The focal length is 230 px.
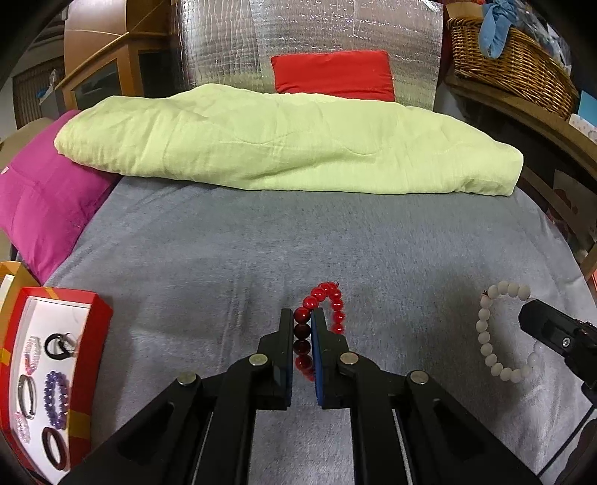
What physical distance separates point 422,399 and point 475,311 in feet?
0.549

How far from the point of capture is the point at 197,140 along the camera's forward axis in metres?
0.246

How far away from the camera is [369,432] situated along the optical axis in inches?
1.80

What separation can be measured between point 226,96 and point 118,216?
33.5 cm

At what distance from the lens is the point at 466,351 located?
0.454 ft

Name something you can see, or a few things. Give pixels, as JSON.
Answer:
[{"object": "red bead bracelet", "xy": [302, 316]}]

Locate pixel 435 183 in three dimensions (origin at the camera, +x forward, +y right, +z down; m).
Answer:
(0.286, 0.206, -0.109)

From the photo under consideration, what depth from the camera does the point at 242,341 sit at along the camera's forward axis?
163mm

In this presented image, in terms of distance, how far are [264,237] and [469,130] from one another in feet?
1.359

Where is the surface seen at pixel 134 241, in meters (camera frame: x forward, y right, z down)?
(0.239, -0.210, -0.018)

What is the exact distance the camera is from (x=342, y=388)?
6.8 cm

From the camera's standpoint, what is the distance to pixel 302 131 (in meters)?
0.267

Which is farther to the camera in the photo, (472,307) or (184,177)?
(184,177)

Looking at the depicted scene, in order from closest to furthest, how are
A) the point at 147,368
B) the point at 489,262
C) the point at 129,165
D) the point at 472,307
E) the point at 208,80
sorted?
the point at 147,368 → the point at 472,307 → the point at 489,262 → the point at 129,165 → the point at 208,80

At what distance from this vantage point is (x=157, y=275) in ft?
0.674

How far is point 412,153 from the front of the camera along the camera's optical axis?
11.41 inches

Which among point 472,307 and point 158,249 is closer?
point 472,307

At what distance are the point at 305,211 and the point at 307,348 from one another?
180 millimetres
